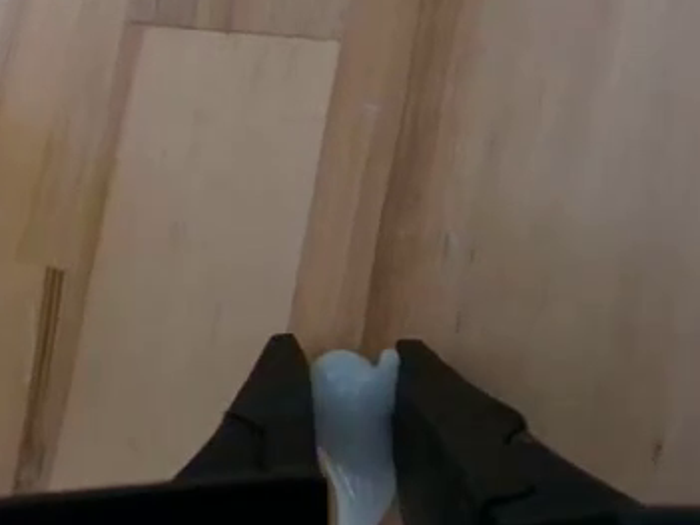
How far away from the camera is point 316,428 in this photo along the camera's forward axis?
7.3 centimetres

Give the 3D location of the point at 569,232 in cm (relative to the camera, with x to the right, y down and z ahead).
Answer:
(3.3, -0.4, 9.7)

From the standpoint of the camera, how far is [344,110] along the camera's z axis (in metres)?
0.105

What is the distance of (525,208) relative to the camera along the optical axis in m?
0.099

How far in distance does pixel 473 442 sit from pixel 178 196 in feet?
0.221

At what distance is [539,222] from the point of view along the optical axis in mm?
98

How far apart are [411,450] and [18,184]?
0.090 m

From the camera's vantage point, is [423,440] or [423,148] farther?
[423,148]

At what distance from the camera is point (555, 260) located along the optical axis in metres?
0.098

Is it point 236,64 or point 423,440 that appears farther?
point 236,64

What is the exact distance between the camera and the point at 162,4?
114 millimetres

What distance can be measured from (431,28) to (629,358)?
5.8 centimetres

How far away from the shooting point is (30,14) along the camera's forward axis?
0.121 m

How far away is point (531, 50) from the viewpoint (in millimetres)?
98

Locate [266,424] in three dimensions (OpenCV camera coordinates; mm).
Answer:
(-10, 18, 74)

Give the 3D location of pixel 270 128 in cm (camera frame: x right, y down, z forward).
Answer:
(-1.3, -2.2, 10.9)

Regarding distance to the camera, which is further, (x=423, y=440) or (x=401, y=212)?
(x=401, y=212)

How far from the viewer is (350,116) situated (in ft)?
0.344

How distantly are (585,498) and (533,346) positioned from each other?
0.038 m

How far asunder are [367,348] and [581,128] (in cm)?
4.7

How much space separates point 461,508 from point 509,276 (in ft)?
0.138
